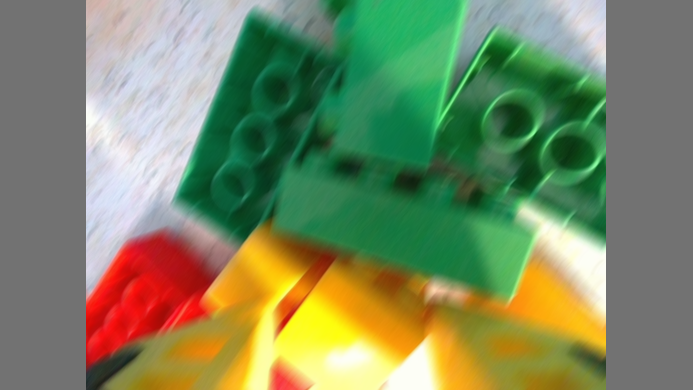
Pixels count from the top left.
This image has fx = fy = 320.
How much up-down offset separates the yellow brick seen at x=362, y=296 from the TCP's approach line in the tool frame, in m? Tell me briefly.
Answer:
About 0.012 m up.
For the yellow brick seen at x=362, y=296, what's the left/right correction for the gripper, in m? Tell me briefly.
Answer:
Should be 0.003 m to the right.
